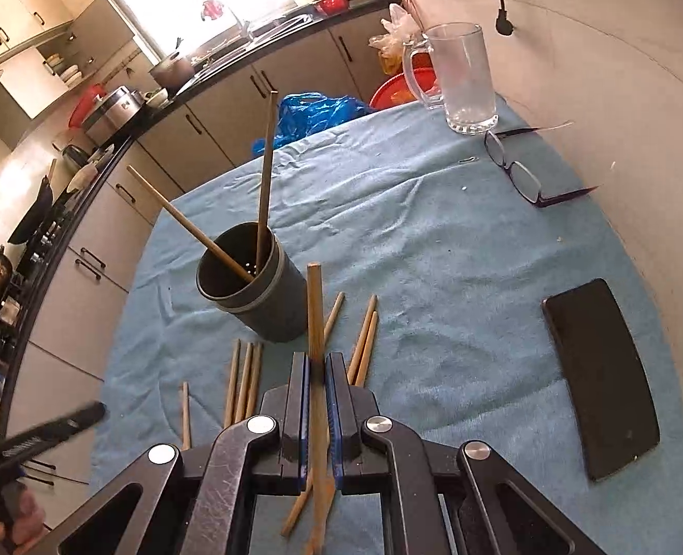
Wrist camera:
Compute the depth of the spot at pixel (233, 302) in camera coordinates. About 24.3 centimetres
Which is more close to camera, the spot at pixel (433, 436) or the spot at pixel (221, 11)? The spot at pixel (433, 436)
Please report the distance between the lens and the spot at pixel (132, 119). About 122.4 centimetres
Depth of the spot at pixel (215, 48) from the viewer? About 142.0 centimetres
what is distance of the spot at pixel (517, 147) to the camera About 34.2 centimetres
